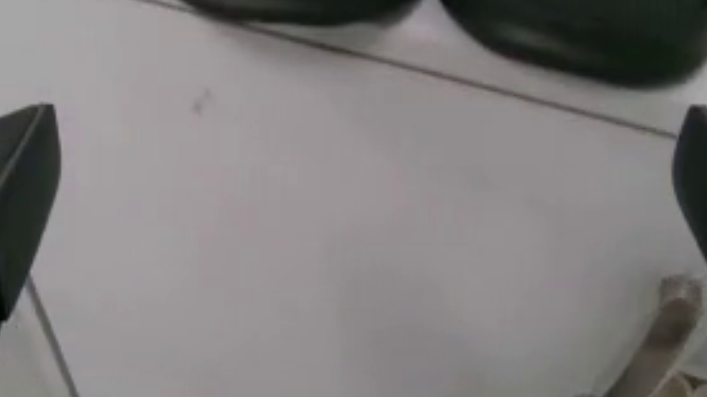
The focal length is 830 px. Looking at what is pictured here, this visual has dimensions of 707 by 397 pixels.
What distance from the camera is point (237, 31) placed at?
27.0 centimetres

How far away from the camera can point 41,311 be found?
18.33 inches

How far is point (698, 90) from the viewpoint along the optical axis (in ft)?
0.841

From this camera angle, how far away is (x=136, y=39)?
0.924 feet

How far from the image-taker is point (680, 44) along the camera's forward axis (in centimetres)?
24.4

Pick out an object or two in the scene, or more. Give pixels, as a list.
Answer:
- cabinet door [347,329]
- metal handle [649,362]

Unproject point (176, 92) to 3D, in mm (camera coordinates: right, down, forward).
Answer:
(-65, -39, 299)

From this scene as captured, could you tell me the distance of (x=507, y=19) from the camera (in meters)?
0.242

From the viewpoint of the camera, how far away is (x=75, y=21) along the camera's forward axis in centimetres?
28.1

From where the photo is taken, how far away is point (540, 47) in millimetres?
243
